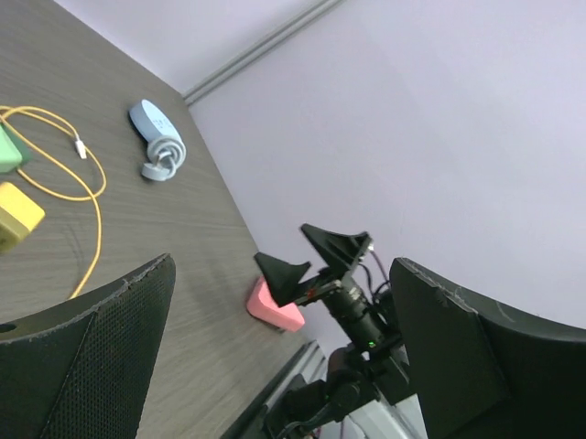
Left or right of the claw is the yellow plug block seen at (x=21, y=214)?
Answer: left
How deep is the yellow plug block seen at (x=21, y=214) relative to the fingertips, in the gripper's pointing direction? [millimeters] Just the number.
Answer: 107
